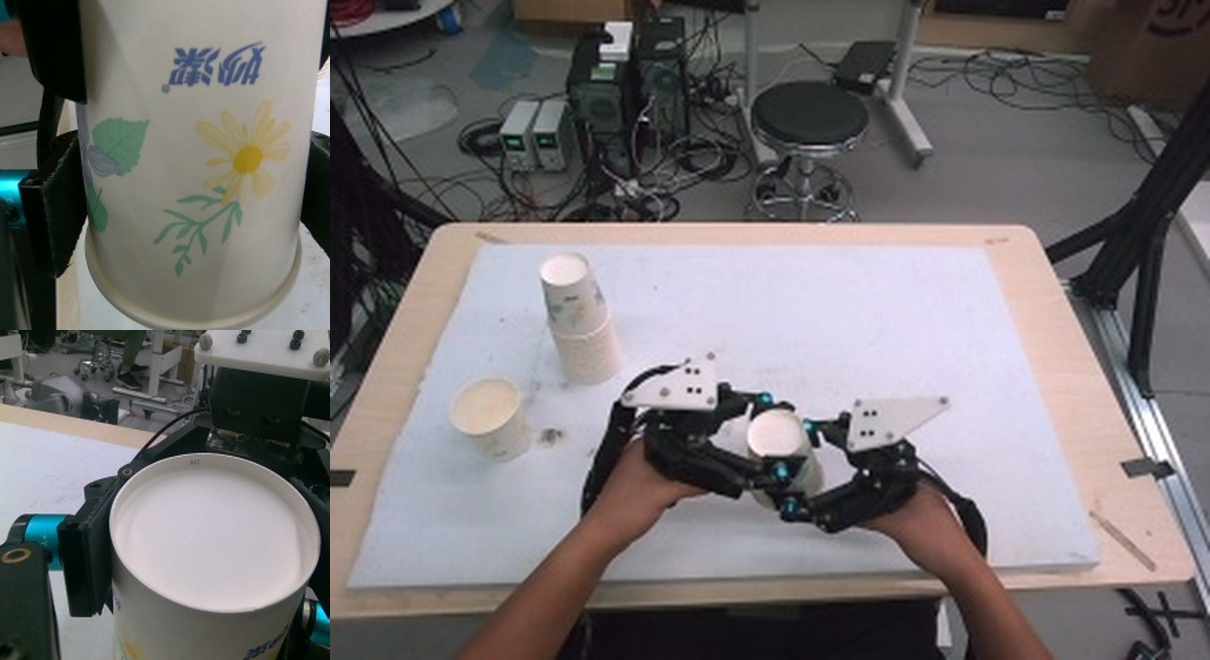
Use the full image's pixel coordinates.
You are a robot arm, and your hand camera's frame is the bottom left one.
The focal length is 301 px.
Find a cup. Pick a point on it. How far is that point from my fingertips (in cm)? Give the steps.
Where the fingertips would meet: at (202, 515), depth ≈ 11.4 cm
Cup: at (216, 537), depth ≈ 8.2 cm
Ahead = object depth − fingertip depth = 8.2 − 11.4 = -3.2 cm
Right of the fingertips ≈ 0.1 cm
Down from the fingertips ≈ 0.4 cm
Total distance = √(ahead² + right² + down²) = √((-3.2)² + 0.1² + 0.4²) = 3.2 cm
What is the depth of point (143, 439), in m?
0.52
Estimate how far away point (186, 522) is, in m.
0.09
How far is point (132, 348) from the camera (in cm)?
273.5
